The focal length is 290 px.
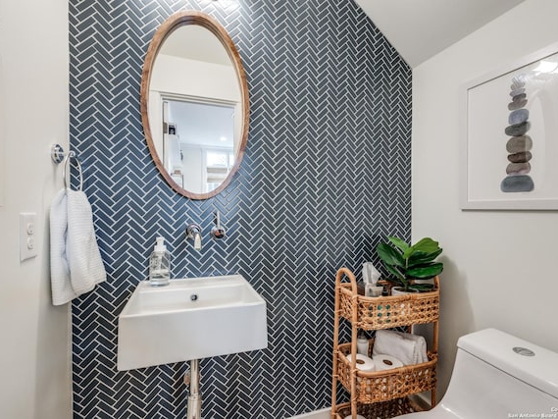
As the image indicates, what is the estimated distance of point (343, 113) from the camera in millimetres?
1618

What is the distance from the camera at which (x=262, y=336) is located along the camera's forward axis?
3.45 ft

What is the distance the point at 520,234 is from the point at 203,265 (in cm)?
138

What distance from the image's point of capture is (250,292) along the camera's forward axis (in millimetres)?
1245

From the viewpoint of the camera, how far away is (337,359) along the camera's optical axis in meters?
1.51

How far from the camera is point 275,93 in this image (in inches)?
58.8

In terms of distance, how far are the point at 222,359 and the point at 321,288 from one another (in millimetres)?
614

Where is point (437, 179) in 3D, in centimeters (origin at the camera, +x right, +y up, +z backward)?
(88, 17, -159)

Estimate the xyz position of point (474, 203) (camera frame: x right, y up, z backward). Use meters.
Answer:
(0.93, 0.03, -1.37)

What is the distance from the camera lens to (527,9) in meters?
1.17

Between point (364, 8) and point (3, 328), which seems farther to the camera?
point (364, 8)

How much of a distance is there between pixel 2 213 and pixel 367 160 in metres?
1.57

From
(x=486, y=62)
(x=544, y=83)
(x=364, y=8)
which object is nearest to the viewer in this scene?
(x=544, y=83)

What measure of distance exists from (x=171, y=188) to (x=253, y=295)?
62 centimetres

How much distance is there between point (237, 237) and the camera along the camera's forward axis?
1.43 m

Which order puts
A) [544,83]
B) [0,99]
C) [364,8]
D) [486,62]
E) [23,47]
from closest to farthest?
[0,99]
[23,47]
[544,83]
[486,62]
[364,8]

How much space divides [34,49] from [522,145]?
182 cm

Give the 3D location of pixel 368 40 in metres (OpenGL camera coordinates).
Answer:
(0.52, 0.98, -1.67)

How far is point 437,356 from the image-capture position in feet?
5.03

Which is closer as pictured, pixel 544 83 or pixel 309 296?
pixel 544 83

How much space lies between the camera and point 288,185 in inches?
59.7

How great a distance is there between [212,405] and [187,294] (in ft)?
1.96

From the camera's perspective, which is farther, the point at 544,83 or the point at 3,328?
the point at 544,83
